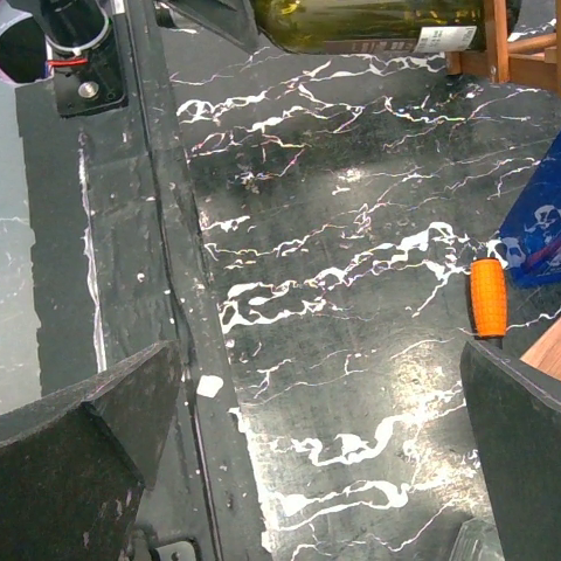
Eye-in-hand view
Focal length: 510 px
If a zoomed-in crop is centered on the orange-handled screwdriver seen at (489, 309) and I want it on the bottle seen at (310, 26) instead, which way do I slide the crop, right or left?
Left
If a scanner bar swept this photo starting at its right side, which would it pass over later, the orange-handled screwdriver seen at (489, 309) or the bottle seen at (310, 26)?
The bottle
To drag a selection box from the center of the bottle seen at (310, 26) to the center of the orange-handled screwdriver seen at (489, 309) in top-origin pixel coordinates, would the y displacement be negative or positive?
Positive
